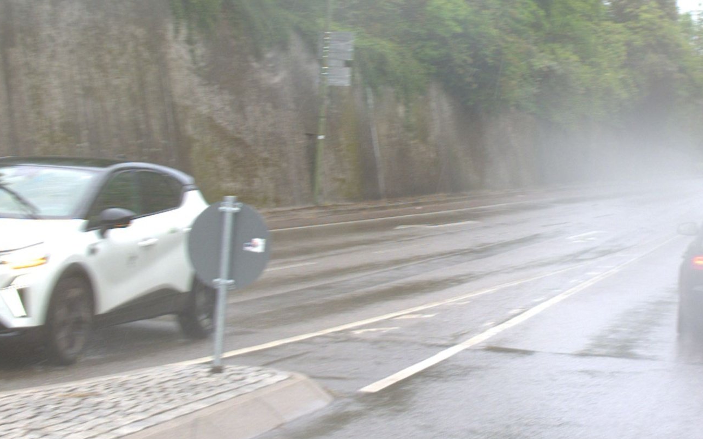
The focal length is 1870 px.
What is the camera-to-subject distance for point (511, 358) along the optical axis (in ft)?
50.8

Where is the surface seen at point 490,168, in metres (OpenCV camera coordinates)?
(3.98, -1.47, 53.45)

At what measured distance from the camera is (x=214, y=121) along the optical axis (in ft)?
115

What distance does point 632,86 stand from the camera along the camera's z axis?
65739mm

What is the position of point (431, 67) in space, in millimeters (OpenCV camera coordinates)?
(2096, -3915, 48514)

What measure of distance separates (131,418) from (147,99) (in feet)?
74.1

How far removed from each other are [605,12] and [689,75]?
443cm

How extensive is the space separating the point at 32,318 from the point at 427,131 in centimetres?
3463

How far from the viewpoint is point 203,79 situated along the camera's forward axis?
3487 cm

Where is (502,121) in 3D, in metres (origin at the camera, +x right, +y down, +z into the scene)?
(4.51, -2.90, 55.69)

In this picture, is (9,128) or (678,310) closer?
(678,310)

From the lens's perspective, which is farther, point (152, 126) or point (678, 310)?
point (152, 126)

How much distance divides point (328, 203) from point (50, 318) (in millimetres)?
25615

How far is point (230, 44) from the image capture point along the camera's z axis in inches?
1433

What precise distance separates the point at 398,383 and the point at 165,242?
9.63ft

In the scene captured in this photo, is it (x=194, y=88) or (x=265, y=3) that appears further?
(x=265, y=3)

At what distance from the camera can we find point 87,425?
9821 mm

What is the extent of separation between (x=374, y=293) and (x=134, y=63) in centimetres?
1225

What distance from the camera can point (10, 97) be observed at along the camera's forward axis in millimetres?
27741

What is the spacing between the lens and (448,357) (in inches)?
607

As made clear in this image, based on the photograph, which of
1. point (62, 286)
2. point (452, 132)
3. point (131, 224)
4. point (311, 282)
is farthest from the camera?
point (452, 132)

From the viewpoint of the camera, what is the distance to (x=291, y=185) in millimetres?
38235

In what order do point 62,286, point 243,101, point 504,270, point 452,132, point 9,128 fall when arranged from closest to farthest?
point 62,286 < point 504,270 < point 9,128 < point 243,101 < point 452,132
